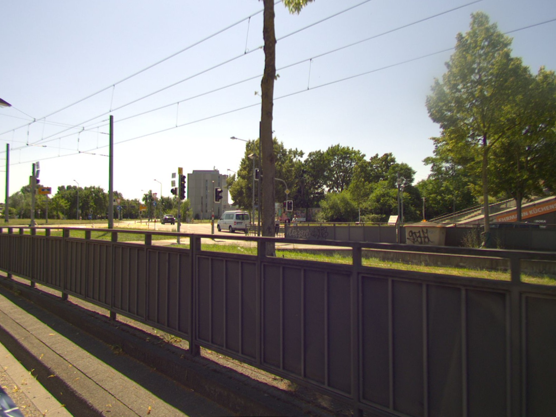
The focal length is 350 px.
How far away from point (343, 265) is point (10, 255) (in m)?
7.94

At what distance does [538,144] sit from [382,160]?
2209 inches

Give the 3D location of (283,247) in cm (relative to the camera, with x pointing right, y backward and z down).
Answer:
(20, -1486, 164)

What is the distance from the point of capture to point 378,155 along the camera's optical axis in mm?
76412

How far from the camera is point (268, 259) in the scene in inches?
461

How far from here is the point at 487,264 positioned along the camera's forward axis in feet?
31.8

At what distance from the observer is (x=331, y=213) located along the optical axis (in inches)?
2602

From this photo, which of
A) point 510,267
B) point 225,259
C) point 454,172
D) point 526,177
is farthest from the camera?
point 454,172

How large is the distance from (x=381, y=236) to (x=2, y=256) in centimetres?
1274

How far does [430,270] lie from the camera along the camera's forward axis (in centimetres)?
942

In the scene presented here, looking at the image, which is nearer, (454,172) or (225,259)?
(225,259)

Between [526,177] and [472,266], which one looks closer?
[472,266]

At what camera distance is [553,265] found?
29.1 feet

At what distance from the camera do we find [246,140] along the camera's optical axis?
37945 millimetres

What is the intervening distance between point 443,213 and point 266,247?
187 feet

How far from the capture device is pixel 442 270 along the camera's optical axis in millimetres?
9430

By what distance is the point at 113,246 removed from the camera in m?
15.8

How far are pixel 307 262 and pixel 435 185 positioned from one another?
59.8 m

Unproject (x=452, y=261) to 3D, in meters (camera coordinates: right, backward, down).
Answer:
(4.98, -10.24, 1.49)

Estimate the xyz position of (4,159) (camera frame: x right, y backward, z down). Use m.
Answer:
(-29.50, -35.69, -5.15)

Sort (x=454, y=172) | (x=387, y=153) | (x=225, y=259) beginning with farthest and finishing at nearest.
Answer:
1. (x=387, y=153)
2. (x=454, y=172)
3. (x=225, y=259)

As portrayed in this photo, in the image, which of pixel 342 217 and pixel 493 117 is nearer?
pixel 493 117

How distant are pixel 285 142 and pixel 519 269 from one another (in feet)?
118
